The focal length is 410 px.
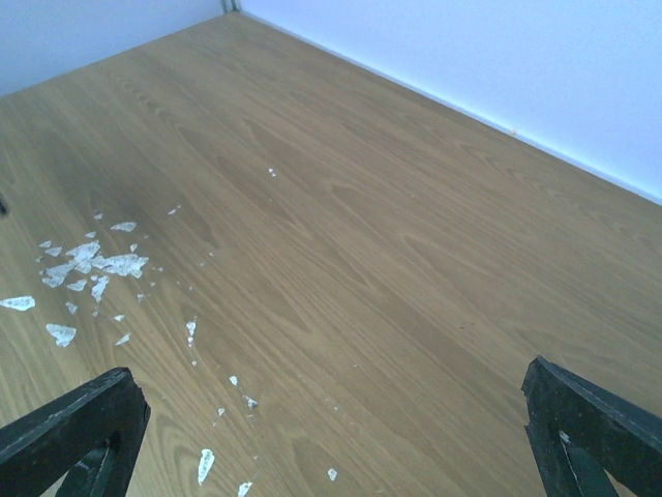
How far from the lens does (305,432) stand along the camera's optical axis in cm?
29.9

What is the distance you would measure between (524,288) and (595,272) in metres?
0.072

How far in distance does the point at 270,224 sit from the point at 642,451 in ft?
1.293

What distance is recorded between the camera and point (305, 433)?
0.298 m

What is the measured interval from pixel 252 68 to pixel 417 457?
606 millimetres

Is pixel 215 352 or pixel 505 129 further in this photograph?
pixel 505 129

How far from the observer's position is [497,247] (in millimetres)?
401

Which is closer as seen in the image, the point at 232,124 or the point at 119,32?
the point at 232,124

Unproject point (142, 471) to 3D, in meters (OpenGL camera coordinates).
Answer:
(-0.136, -0.158, -0.286)

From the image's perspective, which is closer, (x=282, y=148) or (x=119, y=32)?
(x=282, y=148)

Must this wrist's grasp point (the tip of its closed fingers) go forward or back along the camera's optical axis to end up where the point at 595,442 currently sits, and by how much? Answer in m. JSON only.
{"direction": "back", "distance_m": 0.025}

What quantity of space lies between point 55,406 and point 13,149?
24.58 inches

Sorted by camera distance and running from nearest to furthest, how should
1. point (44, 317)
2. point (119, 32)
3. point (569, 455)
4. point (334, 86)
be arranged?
1. point (569, 455)
2. point (44, 317)
3. point (334, 86)
4. point (119, 32)

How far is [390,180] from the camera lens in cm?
47.0

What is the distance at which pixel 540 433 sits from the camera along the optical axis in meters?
0.089

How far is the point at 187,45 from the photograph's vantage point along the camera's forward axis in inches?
28.50

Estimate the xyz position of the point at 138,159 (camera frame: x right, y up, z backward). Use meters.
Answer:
(-0.249, 0.115, -0.514)

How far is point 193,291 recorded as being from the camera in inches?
15.06

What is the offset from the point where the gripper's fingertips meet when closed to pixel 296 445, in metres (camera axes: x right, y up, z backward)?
(-0.027, -0.109, -0.198)

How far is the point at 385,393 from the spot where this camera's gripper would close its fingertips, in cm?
23.6

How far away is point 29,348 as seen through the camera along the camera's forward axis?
0.351m

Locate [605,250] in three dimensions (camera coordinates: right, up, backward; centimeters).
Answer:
(26.9, 0.0, -39.5)

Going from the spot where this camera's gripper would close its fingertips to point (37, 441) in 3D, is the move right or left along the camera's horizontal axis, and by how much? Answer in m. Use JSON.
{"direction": "left", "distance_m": 0.047}

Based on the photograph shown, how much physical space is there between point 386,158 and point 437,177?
0.218ft

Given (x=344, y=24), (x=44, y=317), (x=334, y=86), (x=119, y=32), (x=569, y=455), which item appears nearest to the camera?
(x=569, y=455)

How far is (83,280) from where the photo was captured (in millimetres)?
396

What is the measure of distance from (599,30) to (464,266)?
0.905 feet
